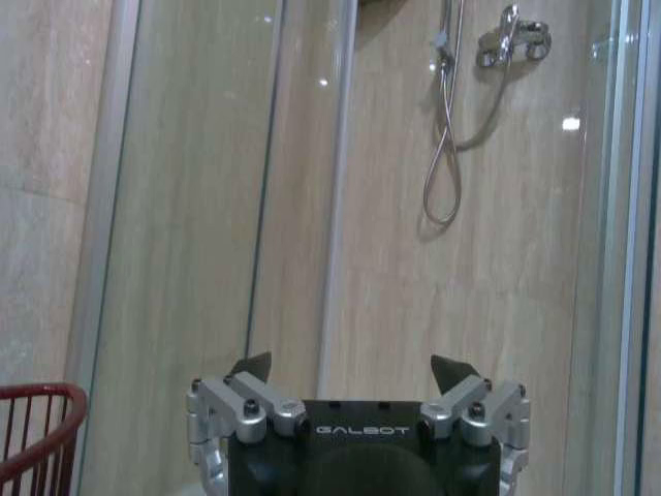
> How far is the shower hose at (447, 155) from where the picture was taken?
~109.8 cm
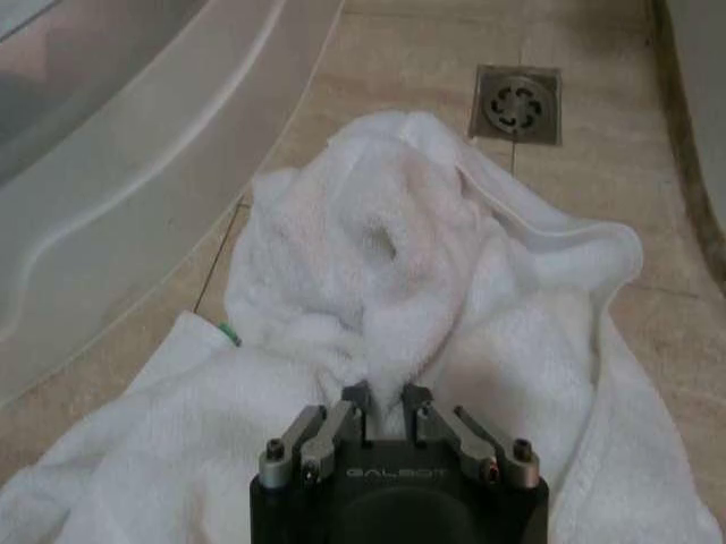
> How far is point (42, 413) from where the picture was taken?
~29.0 cm
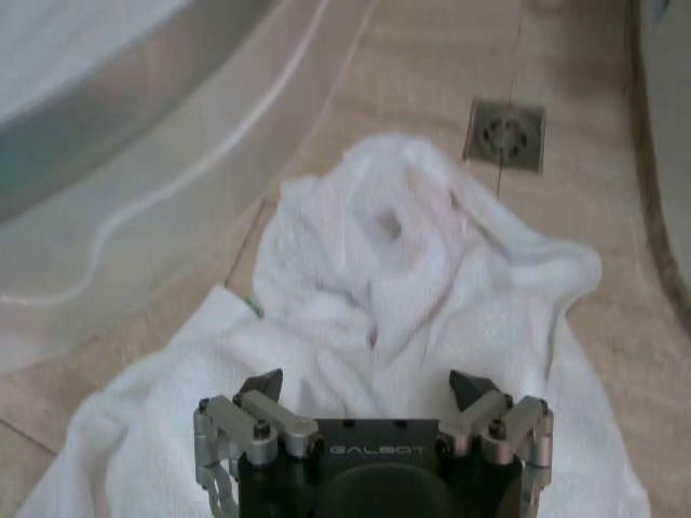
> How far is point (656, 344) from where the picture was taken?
~30.5 cm
